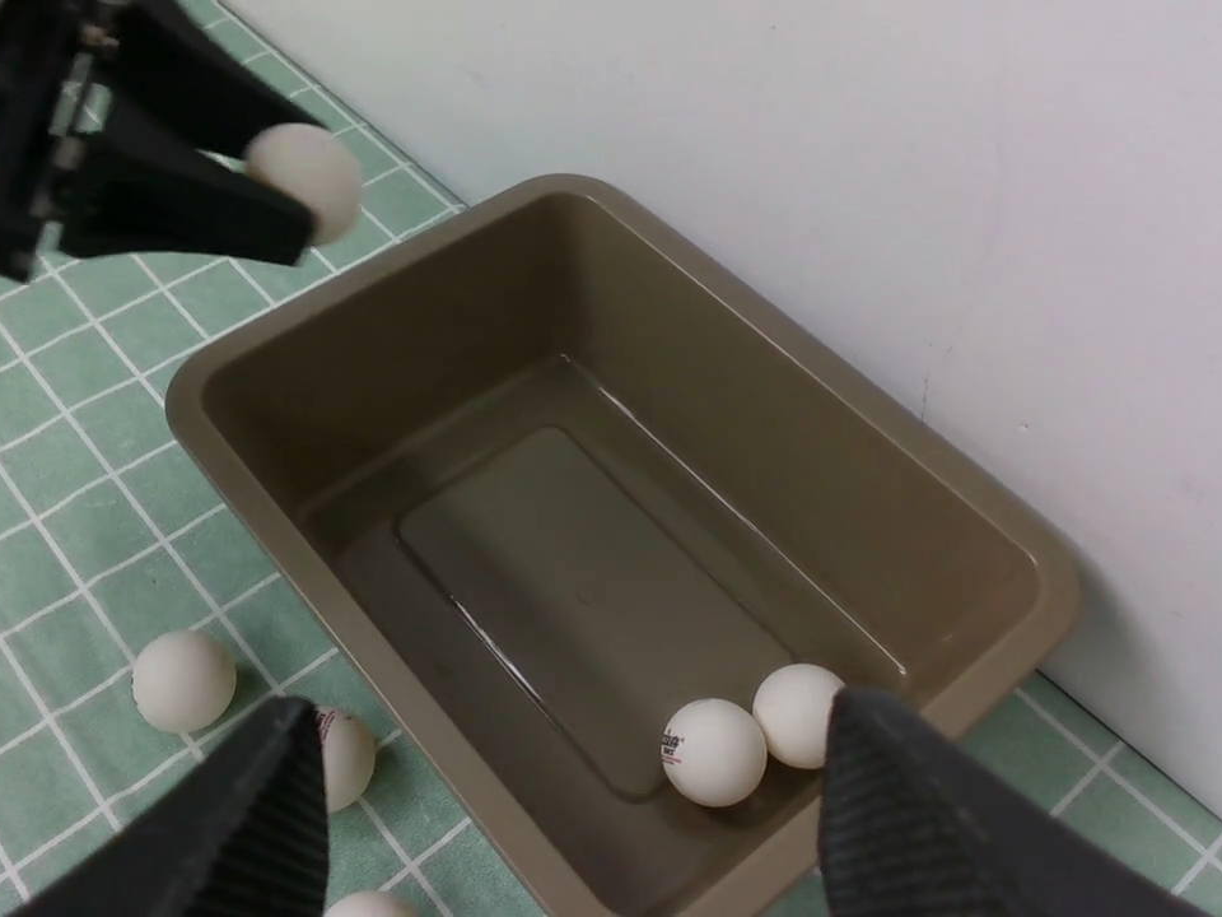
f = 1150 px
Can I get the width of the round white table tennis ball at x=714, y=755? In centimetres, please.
4.0cm
